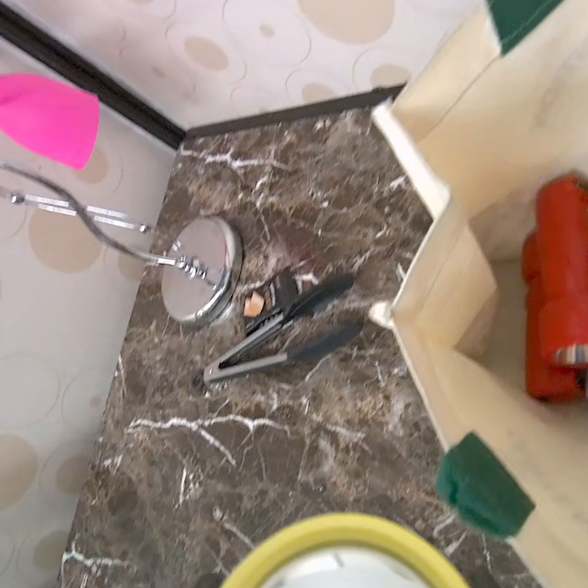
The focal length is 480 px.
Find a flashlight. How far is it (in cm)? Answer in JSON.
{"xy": [576, 325], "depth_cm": 29.3}
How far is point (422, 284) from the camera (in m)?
0.23
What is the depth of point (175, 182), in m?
0.77
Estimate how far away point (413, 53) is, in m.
0.53
